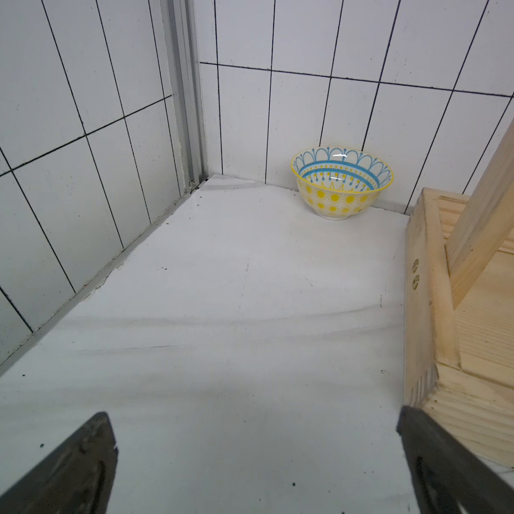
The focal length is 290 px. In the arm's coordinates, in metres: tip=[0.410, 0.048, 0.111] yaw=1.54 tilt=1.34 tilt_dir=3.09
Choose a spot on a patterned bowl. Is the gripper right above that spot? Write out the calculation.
Patterned bowl: pixel (344, 177)
Where the gripper would land: (242, 502)
Error right in the picture ≈ 0.125 m
Error up in the picture ≈ 0.303 m
Picture right, in the arm's axes = (cos(yaw), sin(yaw)) = (cos(1.54), sin(1.54)) = (0.031, 1.000)
Picture up, in the arm's axes = (-sin(yaw), cos(yaw)) = (-1.000, 0.031)
Move = error right * picture right + error up * picture up = 0.125 * (0.031, 1.000) + 0.303 * (-1.000, 0.031) = (-0.299, 0.134) m
Target = tip + move = (0.410, 0.048) + (-0.299, 0.134) = (0.111, 0.182) m
Length of the move = sqrt((-0.299)^2 + 0.134^2) = 0.328 m
Lined up (within 0.02 m)? 0.328 >= 0.02, so no
